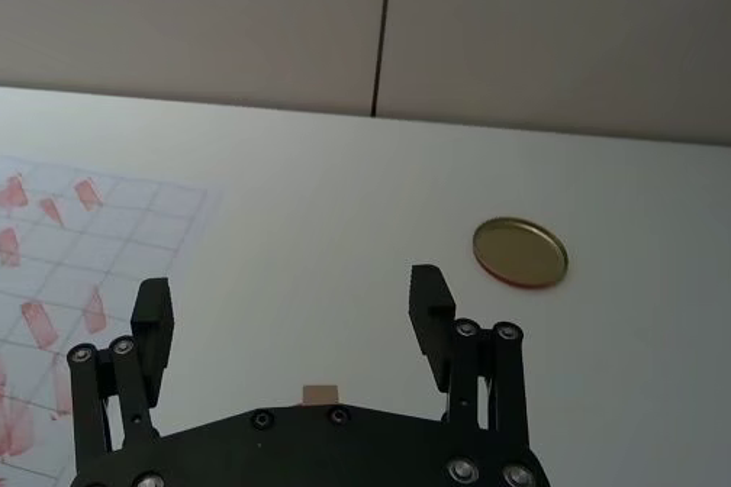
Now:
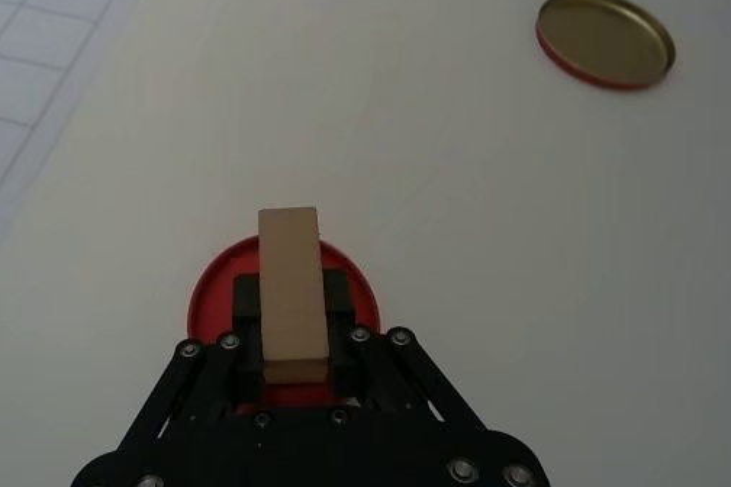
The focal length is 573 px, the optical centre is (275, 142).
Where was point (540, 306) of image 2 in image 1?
hidden
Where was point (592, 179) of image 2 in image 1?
hidden
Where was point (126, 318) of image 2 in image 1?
hidden
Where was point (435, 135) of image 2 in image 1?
[403, 324]
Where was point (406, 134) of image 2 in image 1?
[383, 323]
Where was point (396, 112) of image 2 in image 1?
[376, 308]
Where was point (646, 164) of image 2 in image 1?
[549, 341]
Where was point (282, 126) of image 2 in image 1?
[300, 320]
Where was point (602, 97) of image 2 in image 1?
[519, 294]
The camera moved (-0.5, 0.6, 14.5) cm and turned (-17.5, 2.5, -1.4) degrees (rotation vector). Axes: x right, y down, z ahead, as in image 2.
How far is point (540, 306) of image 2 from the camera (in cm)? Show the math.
In image 1: hidden, so can't triangulate
Estimated depth: about 21.0 cm
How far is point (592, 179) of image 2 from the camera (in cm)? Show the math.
In image 1: hidden, so can't triangulate
Estimated depth: about 24.3 cm
